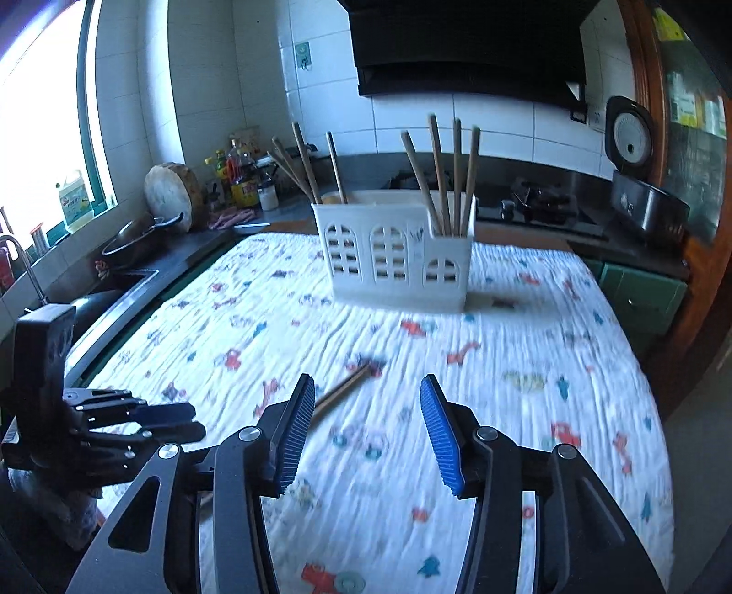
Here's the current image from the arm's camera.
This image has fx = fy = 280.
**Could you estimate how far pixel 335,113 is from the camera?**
Roughly 98.3 cm.

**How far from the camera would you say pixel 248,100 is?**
Roughly 100.5 cm.

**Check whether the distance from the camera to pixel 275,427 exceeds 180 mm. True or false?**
False.

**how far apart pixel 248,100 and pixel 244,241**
Roughly 95.9 cm.

